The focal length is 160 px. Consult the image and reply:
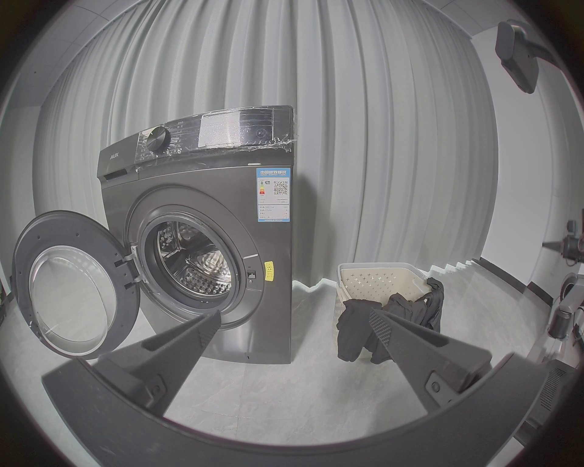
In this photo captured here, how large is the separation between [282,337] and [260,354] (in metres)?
0.151

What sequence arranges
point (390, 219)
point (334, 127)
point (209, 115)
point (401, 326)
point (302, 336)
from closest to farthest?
1. point (401, 326)
2. point (209, 115)
3. point (302, 336)
4. point (334, 127)
5. point (390, 219)

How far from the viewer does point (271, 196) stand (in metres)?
0.315

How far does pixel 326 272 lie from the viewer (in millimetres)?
1092

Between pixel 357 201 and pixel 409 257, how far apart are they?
668 millimetres

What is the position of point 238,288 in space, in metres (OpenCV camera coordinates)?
(-0.140, 0.144, 0.393)

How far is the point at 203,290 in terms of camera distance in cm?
52.4

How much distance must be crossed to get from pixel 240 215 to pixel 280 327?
1.169 ft

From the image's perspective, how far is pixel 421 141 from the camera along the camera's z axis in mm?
781

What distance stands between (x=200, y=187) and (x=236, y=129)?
0.142 m

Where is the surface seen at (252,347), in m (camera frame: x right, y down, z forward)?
(-0.142, 0.409, 0.480)

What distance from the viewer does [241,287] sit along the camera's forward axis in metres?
0.397

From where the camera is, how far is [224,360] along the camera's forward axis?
519mm

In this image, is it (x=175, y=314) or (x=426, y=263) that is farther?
(x=426, y=263)

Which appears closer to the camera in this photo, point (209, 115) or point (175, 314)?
point (209, 115)

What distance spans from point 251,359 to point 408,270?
2.565ft

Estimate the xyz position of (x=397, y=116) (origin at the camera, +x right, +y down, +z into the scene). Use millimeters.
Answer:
(661, -730, 726)

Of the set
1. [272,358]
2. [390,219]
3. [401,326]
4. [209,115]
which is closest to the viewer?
[401,326]

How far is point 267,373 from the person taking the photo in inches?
19.66

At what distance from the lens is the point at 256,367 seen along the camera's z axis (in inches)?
20.42

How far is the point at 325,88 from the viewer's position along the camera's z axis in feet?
2.130

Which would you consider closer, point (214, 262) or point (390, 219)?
point (214, 262)

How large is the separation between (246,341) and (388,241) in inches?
40.58
